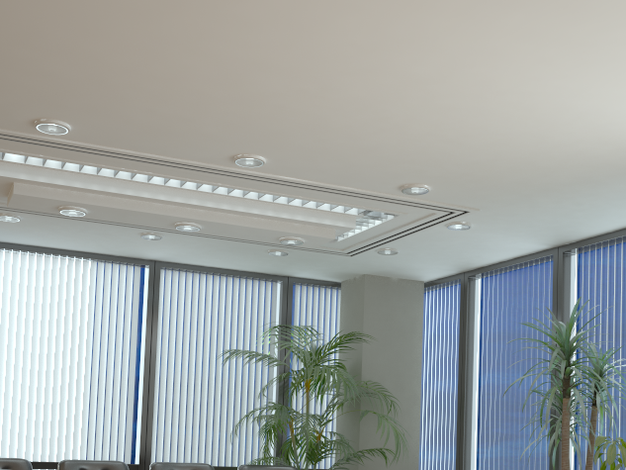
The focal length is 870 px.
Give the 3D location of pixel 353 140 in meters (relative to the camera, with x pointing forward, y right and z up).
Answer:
(5.75, 0.26, 0.59)

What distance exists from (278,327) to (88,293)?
2245 millimetres

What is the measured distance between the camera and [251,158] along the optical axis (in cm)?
610

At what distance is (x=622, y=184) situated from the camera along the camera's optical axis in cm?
649

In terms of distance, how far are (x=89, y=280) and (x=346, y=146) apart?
457cm

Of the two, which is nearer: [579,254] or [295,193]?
[295,193]

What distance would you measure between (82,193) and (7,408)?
3275mm

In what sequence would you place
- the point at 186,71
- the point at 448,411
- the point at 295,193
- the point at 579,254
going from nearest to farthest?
the point at 186,71
the point at 295,193
the point at 579,254
the point at 448,411

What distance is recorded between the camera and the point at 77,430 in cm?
909

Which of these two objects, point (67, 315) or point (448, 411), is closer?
point (67, 315)

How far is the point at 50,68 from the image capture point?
4.81 meters

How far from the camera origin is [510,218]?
7.49m

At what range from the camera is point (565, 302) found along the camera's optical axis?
27.1ft

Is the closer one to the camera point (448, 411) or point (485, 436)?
point (485, 436)

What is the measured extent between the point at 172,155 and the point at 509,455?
486 centimetres

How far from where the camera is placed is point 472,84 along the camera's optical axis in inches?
191

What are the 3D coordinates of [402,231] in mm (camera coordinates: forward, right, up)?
(7982, 807, 26)

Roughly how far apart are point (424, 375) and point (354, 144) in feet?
17.3

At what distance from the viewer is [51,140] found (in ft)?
19.3

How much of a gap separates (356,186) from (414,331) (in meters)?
3.88

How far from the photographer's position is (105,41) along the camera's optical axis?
4477 mm

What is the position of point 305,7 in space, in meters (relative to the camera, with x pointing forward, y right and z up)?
(4.10, -0.04, 1.00)

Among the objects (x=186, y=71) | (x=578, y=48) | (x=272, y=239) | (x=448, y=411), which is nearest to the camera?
(x=578, y=48)
